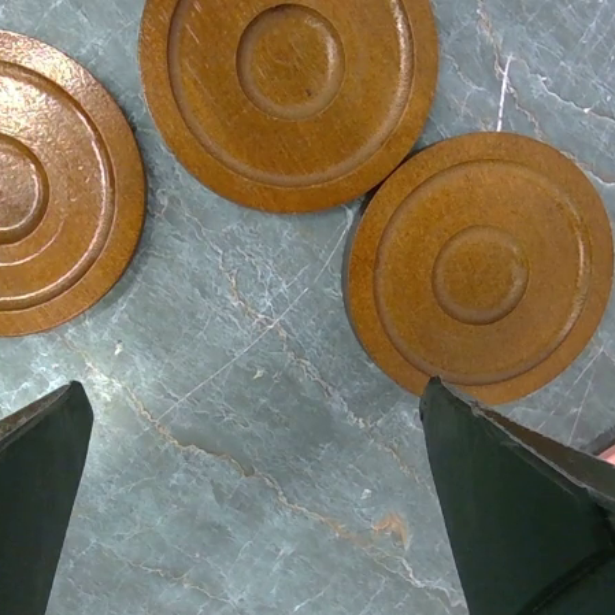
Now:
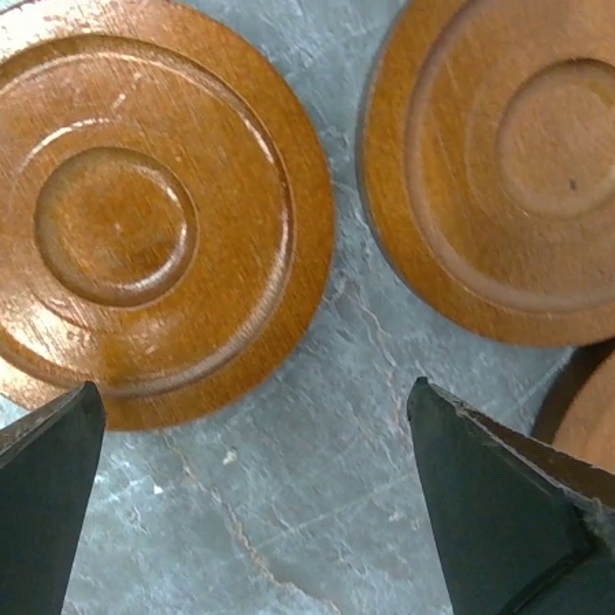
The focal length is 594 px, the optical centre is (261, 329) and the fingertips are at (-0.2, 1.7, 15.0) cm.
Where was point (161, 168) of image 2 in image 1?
[14, 142]
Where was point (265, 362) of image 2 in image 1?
[116, 261]
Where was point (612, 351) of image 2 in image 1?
[368, 202]
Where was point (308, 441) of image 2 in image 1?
[174, 325]
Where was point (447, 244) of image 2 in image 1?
[224, 151]
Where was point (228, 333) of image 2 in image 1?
[85, 246]
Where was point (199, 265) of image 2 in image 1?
[55, 203]
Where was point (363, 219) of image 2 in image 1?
[167, 150]
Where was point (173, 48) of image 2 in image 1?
[3, 59]
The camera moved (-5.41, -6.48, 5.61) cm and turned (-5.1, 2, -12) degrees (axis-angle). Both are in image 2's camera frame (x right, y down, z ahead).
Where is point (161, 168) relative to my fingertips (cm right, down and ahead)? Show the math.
Match in image 1: (14, 142)
Lens distortion: small
Corrected for the turn = (14, 142) rotated by (5.1, -2, 12) degrees = (32, 26)
Disparity in y = 26 − 168 = -142 px
Pixels from centre = 26 − 329 = -303 px
Depth = (focal length × move down − pixels from centre × move ahead) / disparity = (594 × (-6.48) − (-303) × 5.61) / (-142) = (-3849.12 − (-1699.83)) / (-142) = -2149.29 / (-142) = 15.1 cm
Right of the camera = (x − centre x) × depth / focal length = (161 − 261) × 15.1 / 594 = -2.5 cm
Down from the camera = (y − centre y) × depth / focal length = (168 − 329) × 15.1 / 594 = -4.1 cm
From the fingertips = (right, down, depth) − fingertips = (-2.5, -4.1, 15.1) − (-0.2, 1.7, 15.0) = (-2.3, -5.8, 0.1) cm
Between the fingers? no
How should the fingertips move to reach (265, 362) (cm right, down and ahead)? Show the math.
Match in image 1: (116, 261)
Lens distortion: small
Corrected for the turn = (116, 261) rotated by (5.1, -2, 12) degrees = (115, 174)
Disparity in y = 174 − 362 = -188 px
Pixels from centre = 174 − 329 = -155 px
Depth = (focal length × move down − pixels from centre × move ahead) / disparity = (594 × (-6.48) − (-155) × 5.61) / (-188) = (-3849.12 − (-869.55)) / (-188) = -2979.57 / (-188) = 15.8 cm
Right of the camera = (x − centre x) × depth / focal length = (265 − 261) × 15.8 / 594 = 0.1 cm
Down from the camera = (y − centre y) × depth / focal length = (362 − 329) × 15.8 / 594 = 0.9 cm
From the fingertips = (right, down, depth) − fingertips = (0.1, 0.9, 15.8) − (-0.2, 1.7, 15.0) = (0.3, -0.8, 0.8) cm
Between the fingers? maybe
